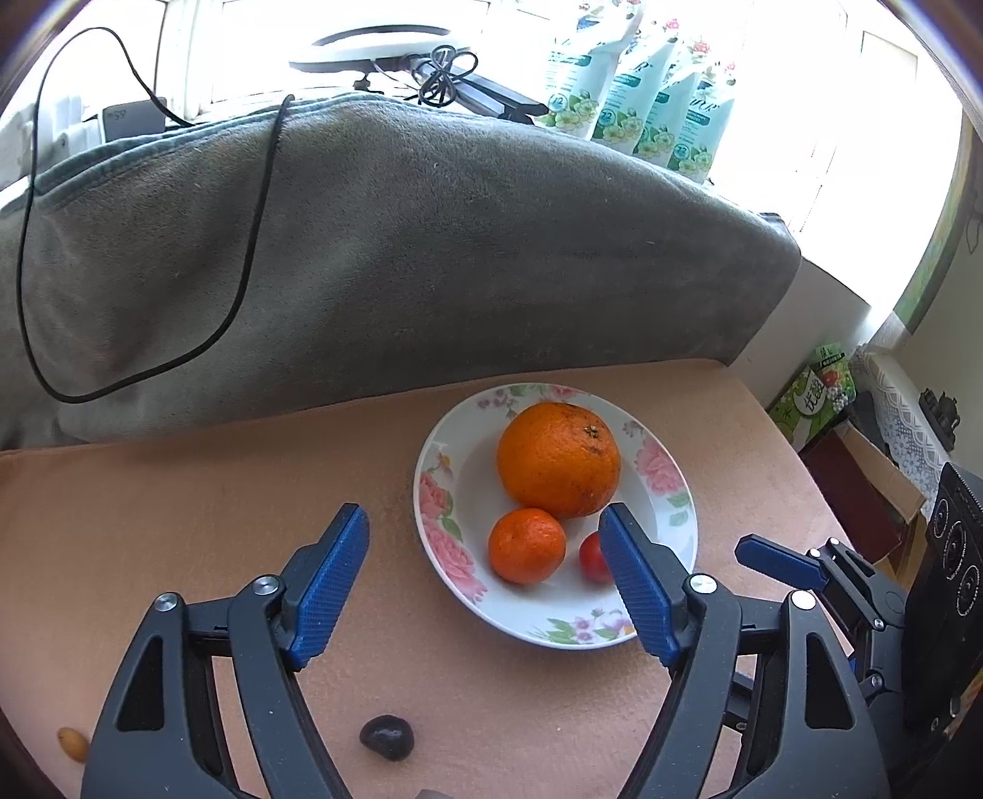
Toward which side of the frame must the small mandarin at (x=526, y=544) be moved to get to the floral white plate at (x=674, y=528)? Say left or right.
right
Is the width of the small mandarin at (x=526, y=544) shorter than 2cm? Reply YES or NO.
NO
